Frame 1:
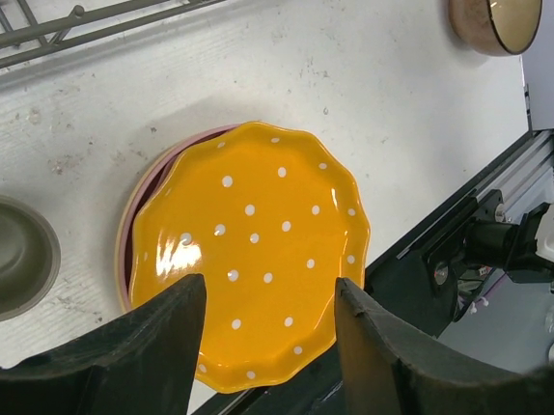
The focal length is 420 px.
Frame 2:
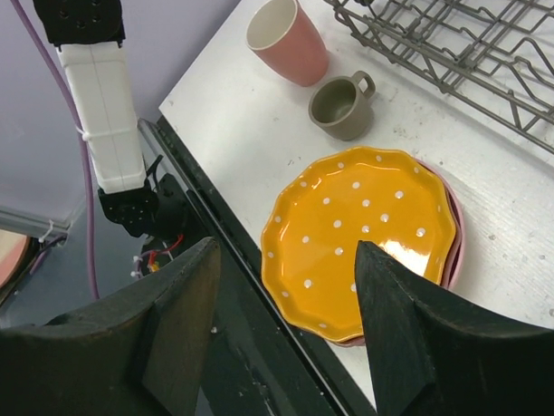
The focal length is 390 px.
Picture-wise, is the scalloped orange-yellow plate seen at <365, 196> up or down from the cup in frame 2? down
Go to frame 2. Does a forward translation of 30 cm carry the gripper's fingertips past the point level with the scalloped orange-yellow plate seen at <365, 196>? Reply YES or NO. YES
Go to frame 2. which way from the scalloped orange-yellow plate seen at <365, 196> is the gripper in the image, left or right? left
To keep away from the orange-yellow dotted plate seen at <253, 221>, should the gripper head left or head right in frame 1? right
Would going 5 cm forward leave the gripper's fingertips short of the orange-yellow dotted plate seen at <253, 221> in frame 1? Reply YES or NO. YES
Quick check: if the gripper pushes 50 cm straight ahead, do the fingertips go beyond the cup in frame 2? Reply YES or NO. YES
